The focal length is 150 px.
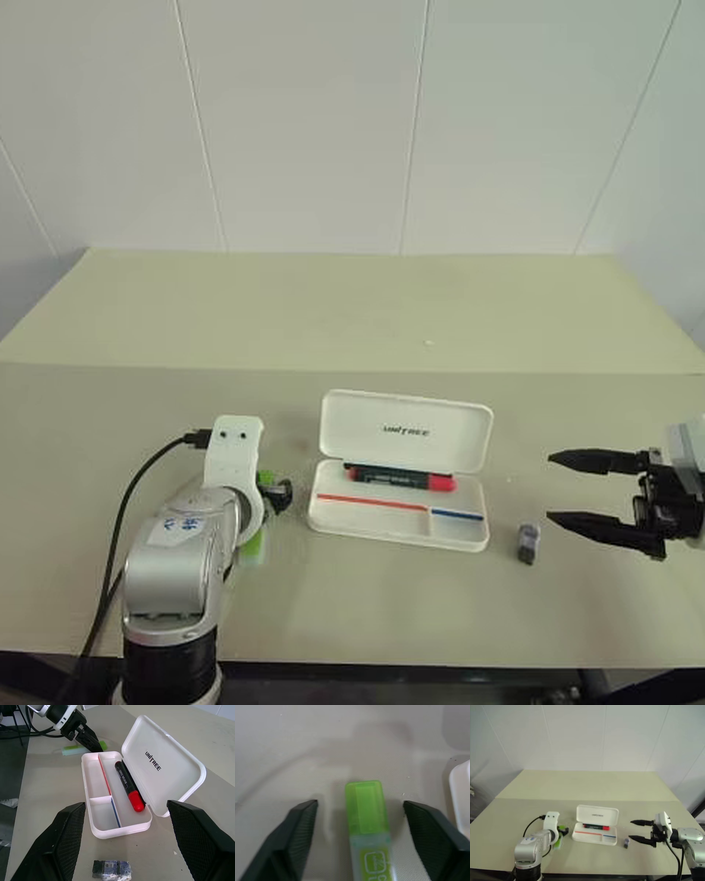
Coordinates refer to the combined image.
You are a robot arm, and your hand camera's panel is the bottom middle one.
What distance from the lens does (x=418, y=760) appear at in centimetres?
11.4

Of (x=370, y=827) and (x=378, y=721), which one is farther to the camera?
(x=378, y=721)

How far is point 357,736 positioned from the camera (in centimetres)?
11.8

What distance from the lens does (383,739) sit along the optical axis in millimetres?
118

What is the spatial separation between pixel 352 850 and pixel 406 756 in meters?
0.082

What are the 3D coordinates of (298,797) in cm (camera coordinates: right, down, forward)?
(-3.8, 0.3, 10.3)

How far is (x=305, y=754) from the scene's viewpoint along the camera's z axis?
0.112 m

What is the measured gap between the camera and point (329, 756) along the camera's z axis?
0.368 feet

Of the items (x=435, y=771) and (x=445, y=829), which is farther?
(x=435, y=771)

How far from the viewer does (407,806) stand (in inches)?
3.77

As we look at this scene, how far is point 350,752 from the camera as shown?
0.114 metres

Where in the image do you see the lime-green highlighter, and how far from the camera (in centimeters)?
(368, 825), 8.4 centimeters

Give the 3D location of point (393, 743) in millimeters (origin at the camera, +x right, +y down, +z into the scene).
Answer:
(34, -41, 118)

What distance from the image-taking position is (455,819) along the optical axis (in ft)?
0.335

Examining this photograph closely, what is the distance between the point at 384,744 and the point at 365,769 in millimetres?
27

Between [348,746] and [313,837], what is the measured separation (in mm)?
73

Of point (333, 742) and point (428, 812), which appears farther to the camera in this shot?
point (333, 742)

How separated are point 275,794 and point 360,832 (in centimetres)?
6.6
